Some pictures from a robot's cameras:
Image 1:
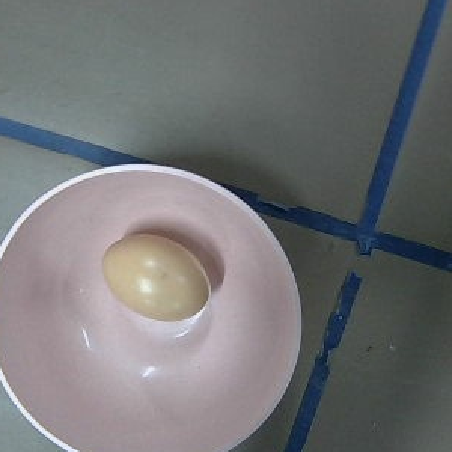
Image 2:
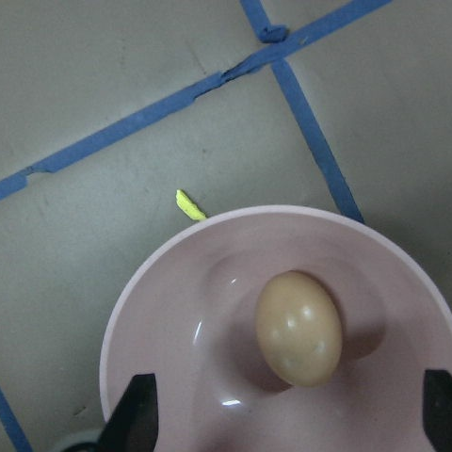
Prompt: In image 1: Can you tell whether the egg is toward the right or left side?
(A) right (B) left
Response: B

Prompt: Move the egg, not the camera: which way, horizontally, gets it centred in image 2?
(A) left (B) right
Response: A

